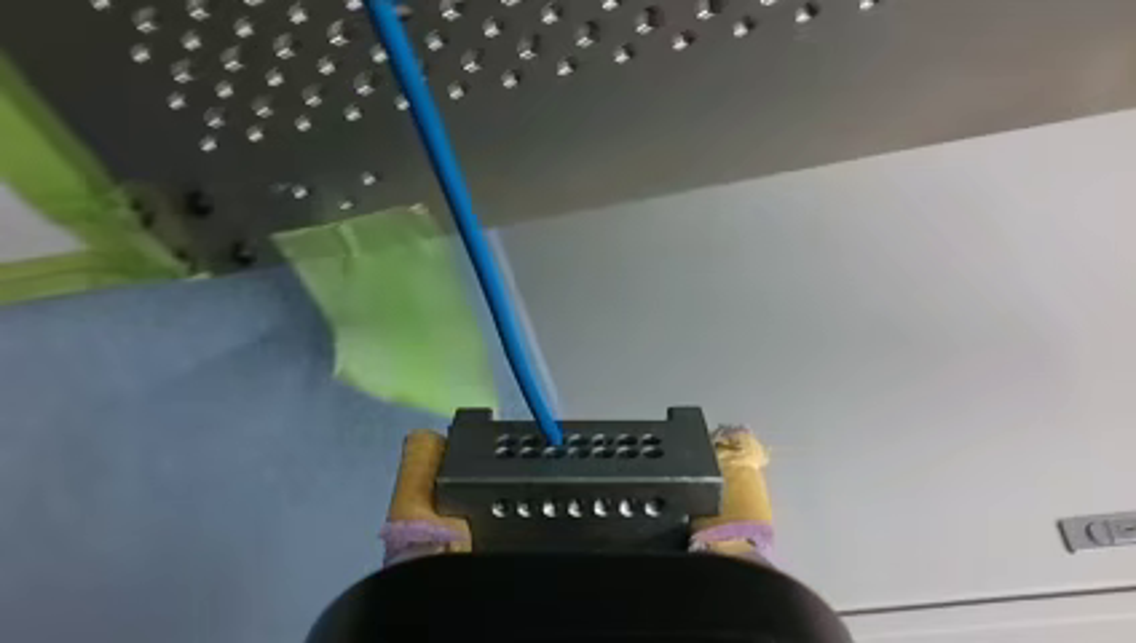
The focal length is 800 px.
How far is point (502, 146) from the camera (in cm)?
30.8
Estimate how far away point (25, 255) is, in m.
0.369
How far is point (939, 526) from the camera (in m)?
0.615
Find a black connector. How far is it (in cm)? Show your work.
Pixel: (577, 464)
Opposite edges: (435, 479), (722, 479)
Apparent span = 722 - 435 = 287 px
Physical span ≈ 4.1 cm
Depth = focal length · physical span / apparent span = 800 · 4.1 / 287 = 11.4 cm
